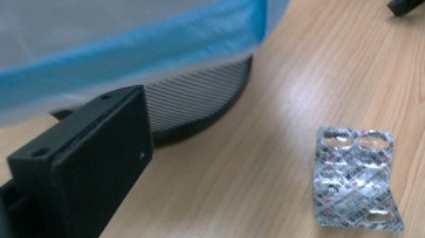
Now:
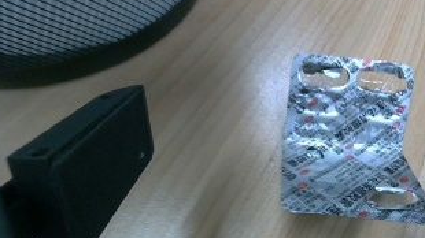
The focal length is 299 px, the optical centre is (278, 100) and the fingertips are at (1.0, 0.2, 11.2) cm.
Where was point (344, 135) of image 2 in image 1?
[351, 176]
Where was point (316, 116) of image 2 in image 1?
[333, 165]
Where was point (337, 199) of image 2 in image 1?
[347, 217]
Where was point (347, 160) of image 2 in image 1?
[353, 193]
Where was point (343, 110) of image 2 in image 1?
[350, 161]
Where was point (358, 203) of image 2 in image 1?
[359, 220]
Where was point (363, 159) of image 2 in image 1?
[363, 192]
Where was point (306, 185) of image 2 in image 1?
[328, 209]
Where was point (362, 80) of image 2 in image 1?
[361, 141]
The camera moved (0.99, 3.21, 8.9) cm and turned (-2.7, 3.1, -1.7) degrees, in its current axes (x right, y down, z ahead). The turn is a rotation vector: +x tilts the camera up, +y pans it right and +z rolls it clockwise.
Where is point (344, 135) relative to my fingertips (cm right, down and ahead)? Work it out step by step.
In image 1: (351, 176)
Lens distortion: small
Without the rotation = (351, 176) rotated by (2.7, -3.1, 1.7) degrees = (331, 162)
Parallax in y = 162 − 135 = 27 px
Pixels from centre = 162 − 100 = 62 px
Depth = (focal length × move down − pixels from centre × move ahead) / parallax = (299 × 3.21 − 62 × 8.9) / 27 = (959.79 − 551.8) / 27 = 407.99 / 27 = 15.1 cm
Right of the camera = (x − centre x) × depth / focal length = (344 − 278) × 15.1 / 299 = 3.3 cm
Down from the camera = (y − centre y) × depth / focal length = (135 − 100) × 15.1 / 299 = 1.8 cm
Offset = (right, down, depth) − fingertips = (3.3, 1.8, 15.1) − (1.0, 0.2, 11.2) = (2.3, 1.6, 3.9) cm
Between the fingers? no
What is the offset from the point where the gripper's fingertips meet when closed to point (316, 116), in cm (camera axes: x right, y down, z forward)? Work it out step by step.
In image 1: (333, 165)
Lens distortion: small
Without the rotation = (333, 165) rotated by (2.7, -3.1, 1.7) degrees = (314, 151)
Parallax in y = 151 − 116 = 35 px
Pixels from centre = 151 − 100 = 51 px
Depth = (focal length × move down − pixels from centre × move ahead) / parallax = (299 × 3.21 − 51 × 8.9) / 35 = (959.79 − 453.9) / 35 = 505.89 / 35 = 14.5 cm
Right of the camera = (x − centre x) × depth / focal length = (316 − 278) × 14.5 / 299 = 1.8 cm
Down from the camera = (y − centre y) × depth / focal length = (116 − 100) × 14.5 / 299 = 0.8 cm
Offset = (right, down, depth) − fingertips = (1.8, 0.8, 14.5) − (1.0, 0.2, 11.2) = (0.8, 0.6, 3.3) cm
Between the fingers? no
